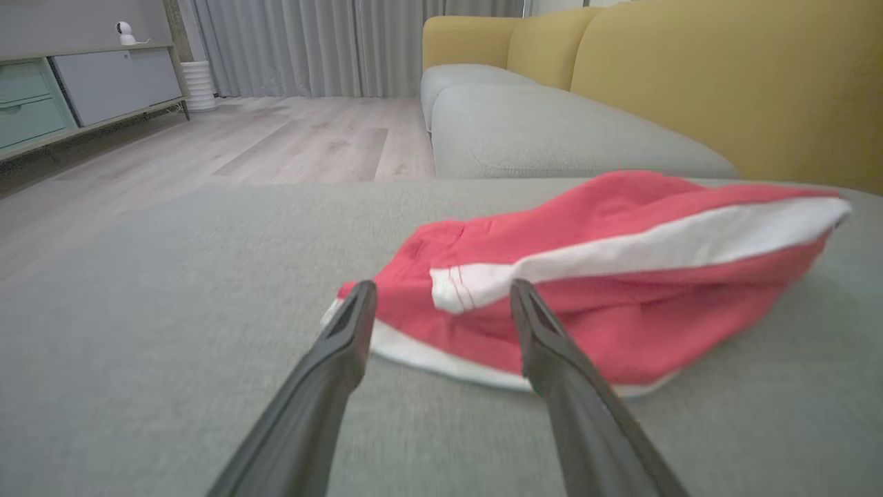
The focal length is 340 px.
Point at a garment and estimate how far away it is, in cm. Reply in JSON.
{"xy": [660, 257], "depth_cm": 17.3}
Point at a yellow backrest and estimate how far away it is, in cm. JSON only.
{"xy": [547, 35], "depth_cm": 170.2}
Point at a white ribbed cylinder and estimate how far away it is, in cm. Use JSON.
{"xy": [197, 74], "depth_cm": 248.1}
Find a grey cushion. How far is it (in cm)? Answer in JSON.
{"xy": [513, 132], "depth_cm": 70.2}
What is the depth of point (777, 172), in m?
0.619
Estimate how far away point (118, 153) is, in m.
1.710
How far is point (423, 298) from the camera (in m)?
0.179
